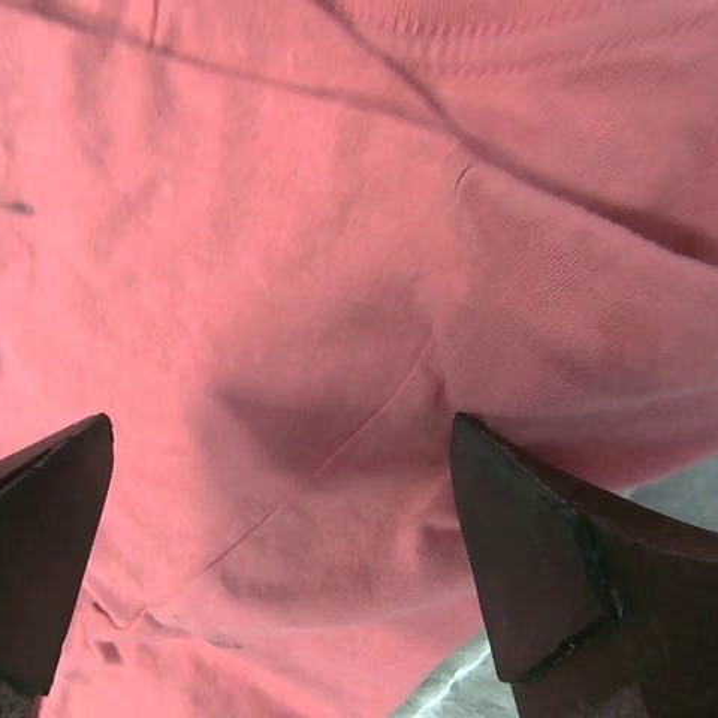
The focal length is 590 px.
| approach-axis distance from the gripper tips to the cloth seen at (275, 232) | 4.4 cm |
